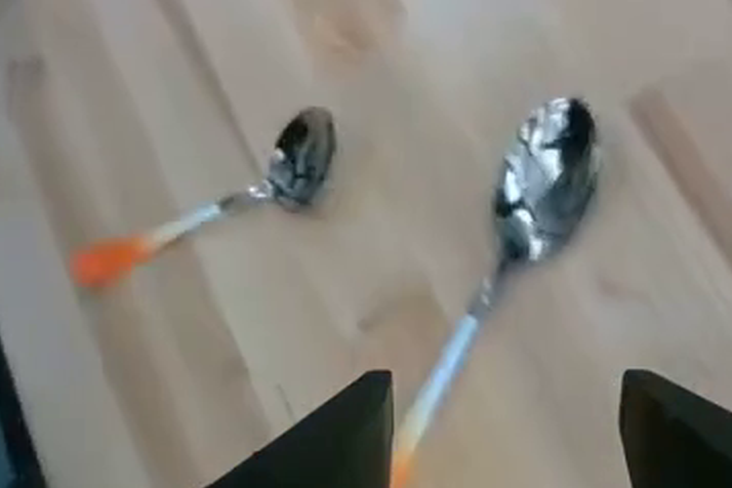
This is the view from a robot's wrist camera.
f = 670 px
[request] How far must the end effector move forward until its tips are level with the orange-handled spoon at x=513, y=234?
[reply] 11.2 centimeters or so.
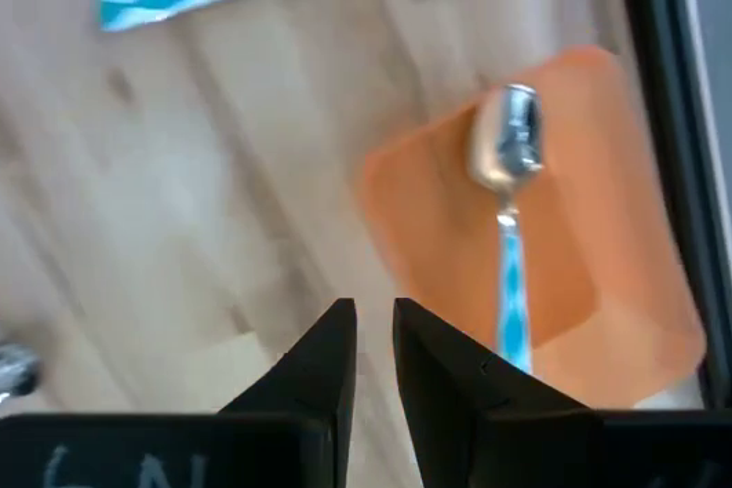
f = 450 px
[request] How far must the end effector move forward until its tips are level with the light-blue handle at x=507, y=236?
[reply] 13.6 centimeters or so.
